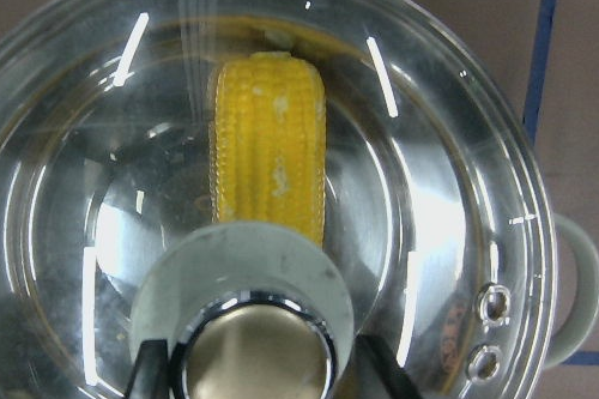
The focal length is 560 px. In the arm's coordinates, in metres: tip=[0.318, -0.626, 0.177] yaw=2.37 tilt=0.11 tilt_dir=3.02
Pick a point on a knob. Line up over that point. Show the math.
Knob: at (252, 382)
Going straight down, the gripper lands at: (262, 365)
Error right in the picture ≈ -0.005 m
Error up in the picture ≈ -0.001 m
Picture right, in the arm's axes = (cos(yaw), sin(yaw)) = (cos(2.37), sin(2.37)) = (-0.717, 0.697)
Picture up, in the arm's axes = (-sin(yaw), cos(yaw)) = (-0.697, -0.717)
Move = error right × picture right + error up × picture up = -0.005 × (-0.717, 0.697) + (-0.001) × (-0.697, -0.717) = (0.004, -0.003) m
New position = tip + move = (0.318, -0.626) + (0.004, -0.003) = (0.322, -0.629) m
Distance to move = √(0.004² + (-0.003)²) = 0.005 m
Already lined up (within 0.02 m)? 0.005 < 0.02, so yes
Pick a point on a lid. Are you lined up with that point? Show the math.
Lid: at (16, 237)
Going straight down, the gripper lands at: (262, 365)
Error right in the picture ≈ -0.092 m
Error up in the picture ≈ 0.027 m
Picture right, in the arm's axes = (cos(yaw), sin(yaw)) = (cos(2.37), sin(2.37)) = (-0.717, 0.697)
Picture up, in the arm's axes = (-sin(yaw), cos(yaw)) = (-0.697, -0.717)
Move = error right × picture right + error up × picture up = -0.092 × (-0.717, 0.697) + 0.027 × (-0.697, -0.717) = (0.047, -0.083) m
New position = tip + move = (0.318, -0.626) + (0.047, -0.083) = (0.365, -0.709) m
Distance to move = √(0.047² + (-0.083)²) = 0.095 m
Lined up (within 0.02 m)? 0.095 ≥ 0.02, so no
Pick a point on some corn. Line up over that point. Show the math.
Corn: at (271, 152)
Going straight down, the gripper lands at: (262, 365)
Error right in the picture ≈ 0.017 m
Error up in the picture ≈ 0.058 m
Picture right, in the arm's axes = (cos(yaw), sin(yaw)) = (cos(2.37), sin(2.37)) = (-0.717, 0.697)
Picture up, in the arm's axes = (-sin(yaw), cos(yaw)) = (-0.697, -0.717)
Move = error right × picture right + error up × picture up = 0.017 × (-0.717, 0.697) + 0.058 × (-0.697, -0.717) = (-0.053, -0.030) m
New position = tip + move = (0.318, -0.626) + (-0.053, -0.030) = (0.265, -0.656) m
Distance to move = √((-0.053)² + (-0.030)²) = 0.061 m
Already lined up (within 0.02 m)? 0.061 ≥ 0.02, so no
